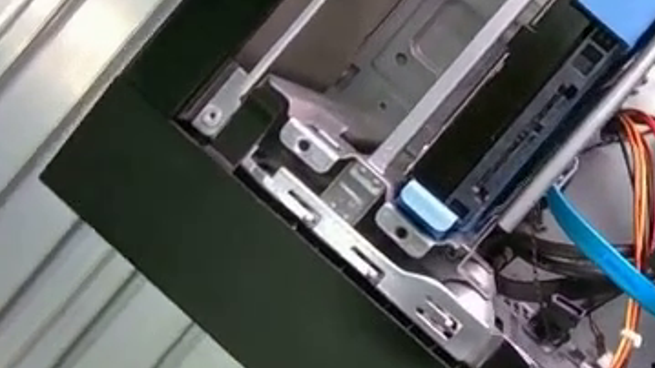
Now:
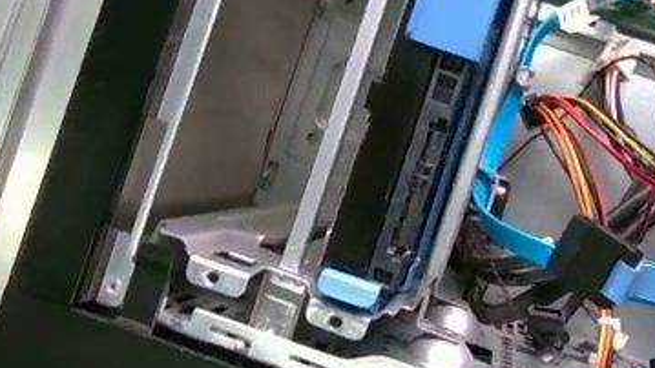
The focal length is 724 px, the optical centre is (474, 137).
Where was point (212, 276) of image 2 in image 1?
[303, 144]
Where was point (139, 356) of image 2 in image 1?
[215, 189]
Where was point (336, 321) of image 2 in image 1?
[402, 232]
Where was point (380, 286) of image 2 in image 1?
[455, 217]
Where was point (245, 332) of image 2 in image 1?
[319, 207]
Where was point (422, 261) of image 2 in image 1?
[495, 210]
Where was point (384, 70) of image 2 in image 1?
[538, 19]
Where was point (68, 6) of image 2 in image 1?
out of view
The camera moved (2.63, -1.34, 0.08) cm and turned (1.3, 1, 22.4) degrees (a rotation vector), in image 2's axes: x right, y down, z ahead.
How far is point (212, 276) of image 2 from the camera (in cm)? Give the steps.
Match in image 1: (303, 144)
Lens distortion: small
Without the rotation = (303, 144) rotated by (-1.3, -1, -22.4) degrees = (309, 228)
Shift in x = 309 - 212 = 97 px
Pixels from centre = 309 - 474 = -165 px
Depth = (focal length * move right - pixels from centre * move ahead) / shift = (724 * 2.63 - (-165) * 0.08) / 97 = (1904.12 - (-13.2)) / 97 = 1917.32 / 97 = 19.8 cm
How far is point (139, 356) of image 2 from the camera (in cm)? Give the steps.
Match in image 1: (215, 189)
Lens distortion: small
Without the rotation = (215, 189) rotated by (-1.3, -1, -22.4) degrees = (243, 304)
Shift in x = 243 - 139 = 104 px
Pixels from centre = 243 - 474 = -231 px
Depth = (focal length * move right - pixels from centre * move ahead) / shift = (724 * 2.63 - (-231) * 0.08) / 104 = (1904.12 - (-18.48)) / 104 = 1922.6 / 104 = 18.5 cm
